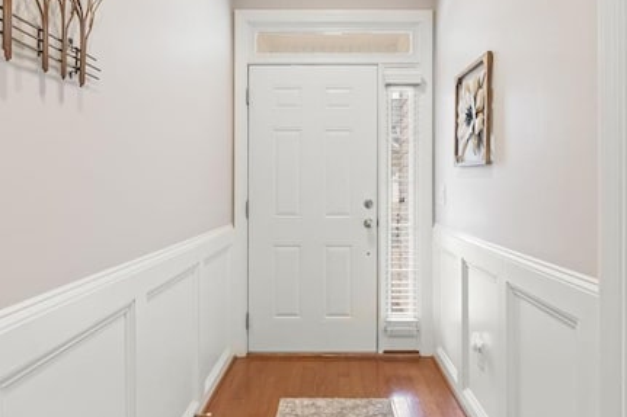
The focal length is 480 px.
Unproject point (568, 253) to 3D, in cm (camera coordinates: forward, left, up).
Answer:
(143, -76, -13)

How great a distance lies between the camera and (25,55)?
3.54 ft

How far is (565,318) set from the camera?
1.47m

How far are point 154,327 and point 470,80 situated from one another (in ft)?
6.00

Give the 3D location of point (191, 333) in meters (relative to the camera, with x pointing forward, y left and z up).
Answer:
(2.32, 0.57, -0.58)

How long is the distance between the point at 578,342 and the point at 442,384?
1.60m

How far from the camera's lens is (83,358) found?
53.3 inches

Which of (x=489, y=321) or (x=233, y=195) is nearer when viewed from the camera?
(x=489, y=321)

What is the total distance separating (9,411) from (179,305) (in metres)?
1.09

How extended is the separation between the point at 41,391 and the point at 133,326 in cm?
48

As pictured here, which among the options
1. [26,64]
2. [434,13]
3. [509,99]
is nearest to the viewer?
[26,64]

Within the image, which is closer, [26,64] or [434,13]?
[26,64]

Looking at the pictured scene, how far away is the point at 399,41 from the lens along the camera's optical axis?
3.33m

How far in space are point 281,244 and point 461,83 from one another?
5.27 ft

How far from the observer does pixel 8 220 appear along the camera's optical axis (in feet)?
3.39

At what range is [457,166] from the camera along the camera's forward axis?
2.65 meters

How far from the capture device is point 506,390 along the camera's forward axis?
191cm

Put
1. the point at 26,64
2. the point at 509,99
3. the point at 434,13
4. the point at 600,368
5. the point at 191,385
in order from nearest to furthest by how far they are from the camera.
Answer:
the point at 26,64
the point at 600,368
the point at 509,99
the point at 191,385
the point at 434,13

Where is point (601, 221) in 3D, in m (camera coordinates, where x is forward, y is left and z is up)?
(1.23, -0.75, -0.03)

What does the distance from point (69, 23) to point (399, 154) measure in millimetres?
2427

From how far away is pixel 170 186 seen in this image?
2.04m

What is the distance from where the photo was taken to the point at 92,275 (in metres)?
1.39
